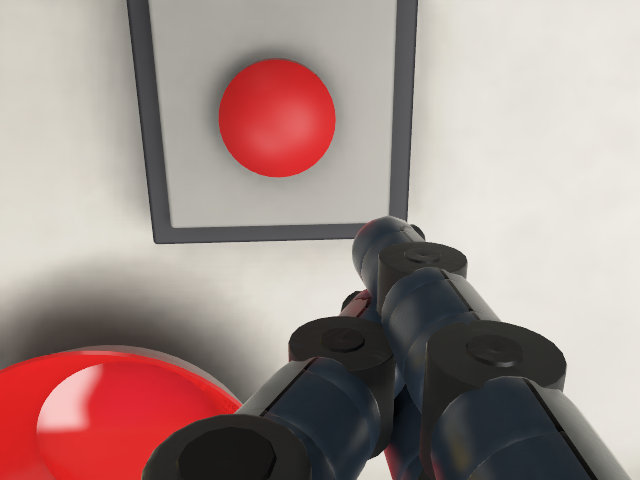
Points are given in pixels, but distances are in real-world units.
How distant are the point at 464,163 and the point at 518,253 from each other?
0.061 m

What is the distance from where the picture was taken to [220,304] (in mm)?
326

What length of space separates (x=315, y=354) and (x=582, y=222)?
10.48 inches

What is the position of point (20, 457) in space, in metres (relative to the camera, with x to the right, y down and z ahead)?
(-0.168, 0.122, 0.337)

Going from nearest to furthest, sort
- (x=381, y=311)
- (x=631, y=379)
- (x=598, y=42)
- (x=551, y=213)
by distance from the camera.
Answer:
(x=381, y=311) < (x=598, y=42) < (x=551, y=213) < (x=631, y=379)

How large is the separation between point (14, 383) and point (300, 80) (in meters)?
0.210

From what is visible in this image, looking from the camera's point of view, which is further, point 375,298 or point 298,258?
point 298,258

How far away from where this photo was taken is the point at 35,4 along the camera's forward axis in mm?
267

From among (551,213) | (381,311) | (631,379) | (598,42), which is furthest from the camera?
(631,379)

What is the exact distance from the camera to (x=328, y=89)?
0.253 metres

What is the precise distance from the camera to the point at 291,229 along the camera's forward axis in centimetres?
28.1

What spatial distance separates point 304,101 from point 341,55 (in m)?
0.029

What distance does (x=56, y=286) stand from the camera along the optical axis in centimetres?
31.6

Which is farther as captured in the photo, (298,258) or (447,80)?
(298,258)

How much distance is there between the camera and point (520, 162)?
307 mm

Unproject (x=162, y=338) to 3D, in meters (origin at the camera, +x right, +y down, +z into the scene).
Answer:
(-0.087, 0.054, 0.331)

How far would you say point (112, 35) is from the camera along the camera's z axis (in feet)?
0.899

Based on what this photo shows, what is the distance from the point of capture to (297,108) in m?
0.236

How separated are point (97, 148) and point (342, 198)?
0.404 feet

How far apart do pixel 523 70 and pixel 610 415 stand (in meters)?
0.221

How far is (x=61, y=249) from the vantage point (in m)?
0.309

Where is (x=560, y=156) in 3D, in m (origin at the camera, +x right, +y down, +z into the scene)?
(0.123, -0.043, 0.307)

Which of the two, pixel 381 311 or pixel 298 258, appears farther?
pixel 298 258
